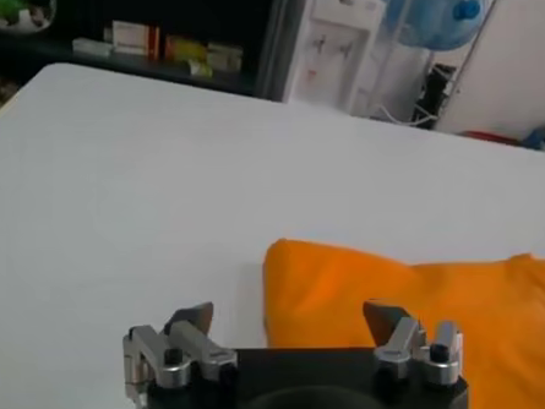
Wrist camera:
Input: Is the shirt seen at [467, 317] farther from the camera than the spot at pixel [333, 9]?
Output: Nope.
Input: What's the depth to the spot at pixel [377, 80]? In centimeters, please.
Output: 167.4 cm.
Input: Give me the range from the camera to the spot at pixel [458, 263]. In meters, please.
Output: 0.336 m.
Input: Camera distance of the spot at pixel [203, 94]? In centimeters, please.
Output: 58.7 cm.
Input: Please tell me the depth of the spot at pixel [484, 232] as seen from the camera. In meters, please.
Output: 0.451 m.
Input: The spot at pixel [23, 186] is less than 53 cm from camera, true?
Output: Yep.
